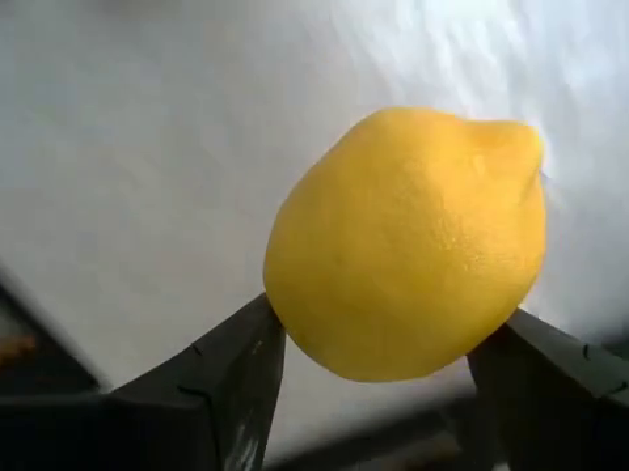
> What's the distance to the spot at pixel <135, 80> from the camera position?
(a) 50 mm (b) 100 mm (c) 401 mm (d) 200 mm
d
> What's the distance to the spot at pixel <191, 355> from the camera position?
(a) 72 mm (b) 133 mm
a
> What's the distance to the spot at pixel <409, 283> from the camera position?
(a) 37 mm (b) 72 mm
b
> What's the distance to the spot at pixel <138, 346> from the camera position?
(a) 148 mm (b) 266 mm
b
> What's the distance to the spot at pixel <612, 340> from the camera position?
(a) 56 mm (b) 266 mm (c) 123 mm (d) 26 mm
b
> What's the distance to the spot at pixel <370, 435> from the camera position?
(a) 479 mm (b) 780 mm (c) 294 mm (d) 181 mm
c
